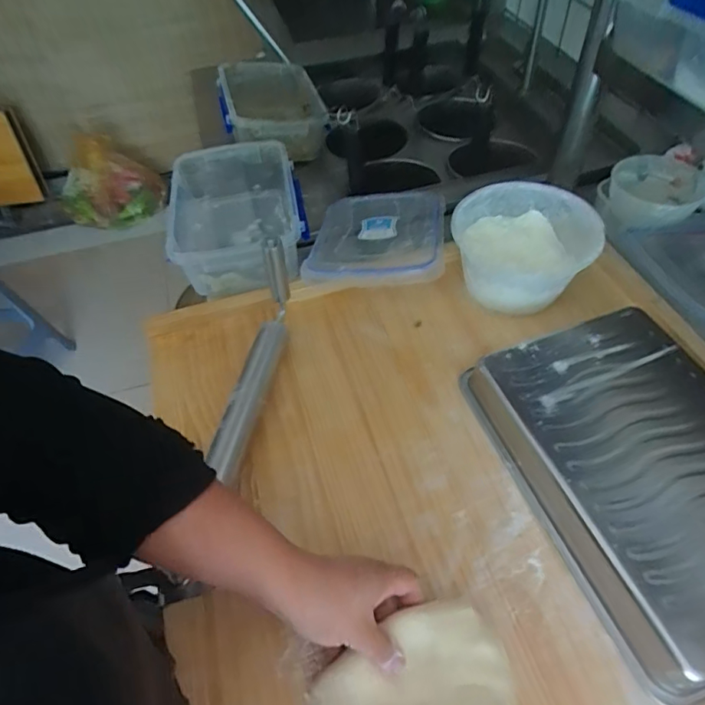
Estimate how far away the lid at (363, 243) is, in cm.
69.8
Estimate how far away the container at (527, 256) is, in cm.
60.3
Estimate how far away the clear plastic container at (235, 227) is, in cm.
74.8
